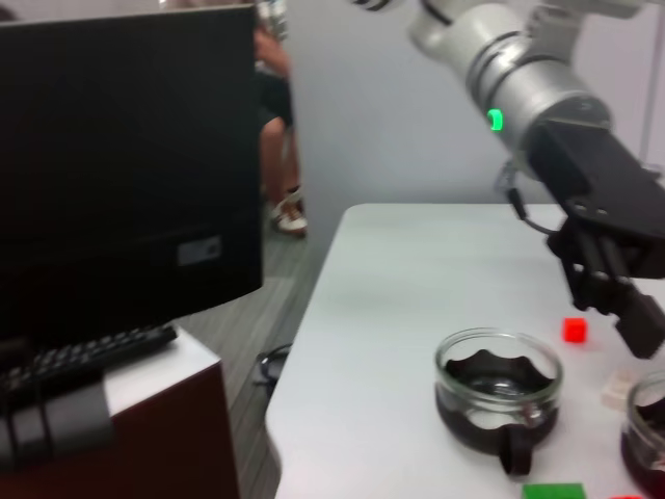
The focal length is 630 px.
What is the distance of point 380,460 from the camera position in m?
0.378

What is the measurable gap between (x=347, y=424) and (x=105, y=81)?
394mm

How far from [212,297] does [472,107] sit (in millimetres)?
384

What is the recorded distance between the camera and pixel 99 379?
2.579 feet

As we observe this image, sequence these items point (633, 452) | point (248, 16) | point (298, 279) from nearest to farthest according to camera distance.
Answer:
point (633, 452)
point (248, 16)
point (298, 279)

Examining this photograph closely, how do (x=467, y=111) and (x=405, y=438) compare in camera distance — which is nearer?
(x=405, y=438)

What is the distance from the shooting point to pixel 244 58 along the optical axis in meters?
0.634

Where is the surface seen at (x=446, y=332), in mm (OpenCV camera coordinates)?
(84, 62, 494)

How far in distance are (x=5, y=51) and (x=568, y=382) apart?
523mm

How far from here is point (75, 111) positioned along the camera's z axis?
59.1cm

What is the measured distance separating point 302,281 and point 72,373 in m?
1.338

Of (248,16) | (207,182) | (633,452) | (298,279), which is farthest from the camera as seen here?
(298,279)

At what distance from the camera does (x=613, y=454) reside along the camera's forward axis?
373 mm

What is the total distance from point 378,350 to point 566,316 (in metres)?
0.154

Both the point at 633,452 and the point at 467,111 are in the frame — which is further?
the point at 467,111

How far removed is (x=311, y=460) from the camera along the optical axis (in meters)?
0.380

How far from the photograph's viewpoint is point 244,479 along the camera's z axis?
4.339 ft

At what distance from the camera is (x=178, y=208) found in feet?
2.264

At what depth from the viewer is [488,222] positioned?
66.5 cm

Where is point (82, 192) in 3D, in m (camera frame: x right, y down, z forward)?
(-0.256, -0.061, 0.634)

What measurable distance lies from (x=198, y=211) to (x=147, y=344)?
0.216 meters

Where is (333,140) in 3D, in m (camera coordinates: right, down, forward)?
(-0.007, -0.141, 0.789)

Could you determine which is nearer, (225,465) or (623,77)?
(623,77)
